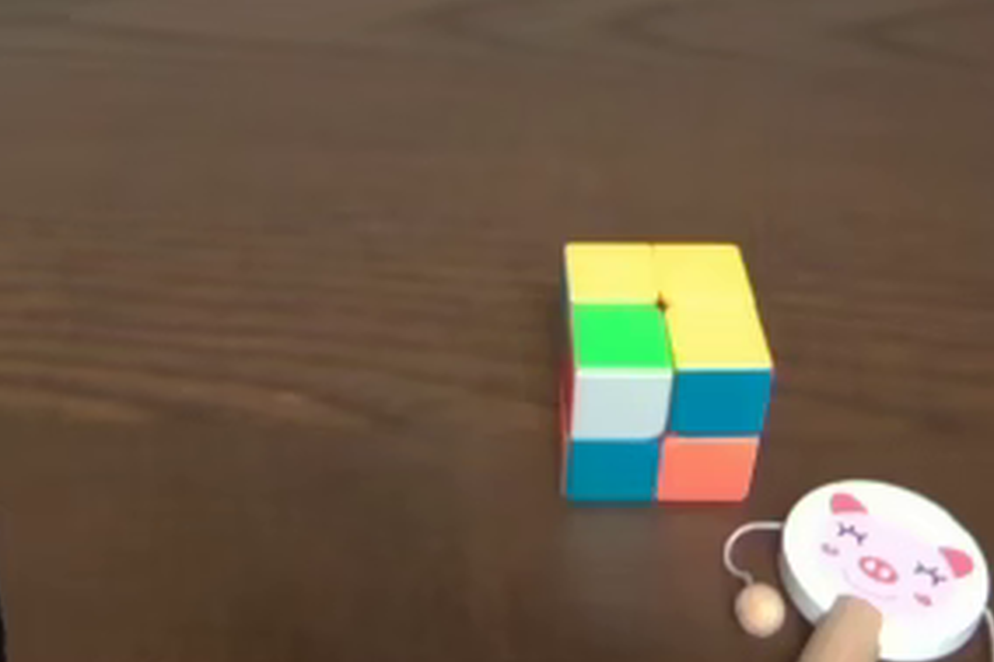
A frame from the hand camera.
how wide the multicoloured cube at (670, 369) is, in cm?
5.0 cm.
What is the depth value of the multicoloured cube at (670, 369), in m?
0.279 m.
